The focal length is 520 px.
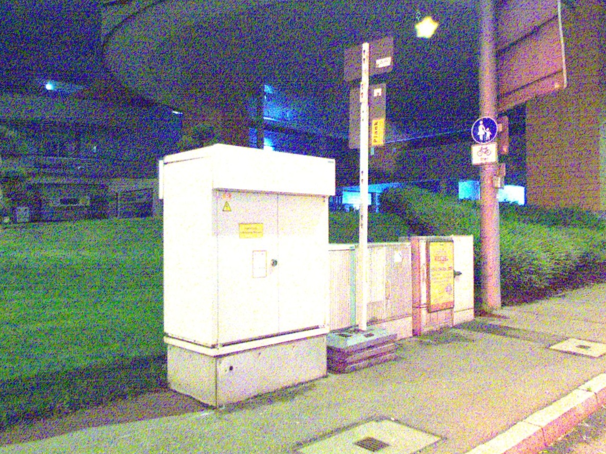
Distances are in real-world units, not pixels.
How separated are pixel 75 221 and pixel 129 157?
5221 centimetres

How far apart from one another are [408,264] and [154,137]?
50.0 meters

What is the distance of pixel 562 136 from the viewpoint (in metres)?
25.7

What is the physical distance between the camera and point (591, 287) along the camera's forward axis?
11307mm

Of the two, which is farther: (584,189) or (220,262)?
(584,189)

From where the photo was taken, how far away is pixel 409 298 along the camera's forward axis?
6.37m

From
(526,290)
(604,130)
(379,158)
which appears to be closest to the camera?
(526,290)

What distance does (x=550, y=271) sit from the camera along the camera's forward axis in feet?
34.3

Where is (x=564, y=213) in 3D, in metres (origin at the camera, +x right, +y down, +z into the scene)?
(10.32, -0.53, 21.45)

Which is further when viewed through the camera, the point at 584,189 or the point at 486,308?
the point at 584,189

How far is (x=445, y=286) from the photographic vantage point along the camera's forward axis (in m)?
6.96

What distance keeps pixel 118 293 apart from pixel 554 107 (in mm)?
25081

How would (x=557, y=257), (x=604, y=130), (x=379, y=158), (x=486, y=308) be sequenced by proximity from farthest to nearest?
(x=379, y=158)
(x=604, y=130)
(x=557, y=257)
(x=486, y=308)

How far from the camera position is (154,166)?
52.6m

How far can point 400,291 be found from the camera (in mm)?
6285

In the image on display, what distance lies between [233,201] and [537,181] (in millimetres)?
25628

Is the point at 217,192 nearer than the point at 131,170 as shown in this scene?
Yes

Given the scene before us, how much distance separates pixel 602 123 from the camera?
24587mm

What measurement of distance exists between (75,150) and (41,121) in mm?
3832

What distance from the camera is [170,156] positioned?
4.24 meters

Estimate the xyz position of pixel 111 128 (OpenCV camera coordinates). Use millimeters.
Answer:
(-18627, -9206, 49650)

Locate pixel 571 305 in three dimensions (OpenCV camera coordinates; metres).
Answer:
(4.35, 1.23, 8.80)

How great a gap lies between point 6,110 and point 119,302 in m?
48.0
